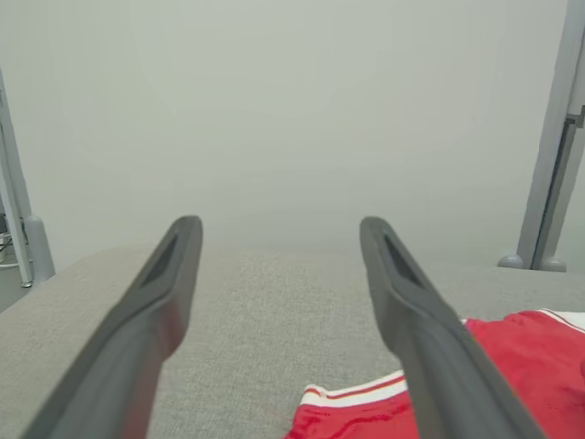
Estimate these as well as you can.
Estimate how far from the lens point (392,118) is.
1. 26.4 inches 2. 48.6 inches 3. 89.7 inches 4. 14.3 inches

1

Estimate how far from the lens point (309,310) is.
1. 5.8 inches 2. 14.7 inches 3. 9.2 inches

2

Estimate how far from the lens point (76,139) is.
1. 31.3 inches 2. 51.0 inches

1

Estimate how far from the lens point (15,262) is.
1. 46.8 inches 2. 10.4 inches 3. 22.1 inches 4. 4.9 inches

1

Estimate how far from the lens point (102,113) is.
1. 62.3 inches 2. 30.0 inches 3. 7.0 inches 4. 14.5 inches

2

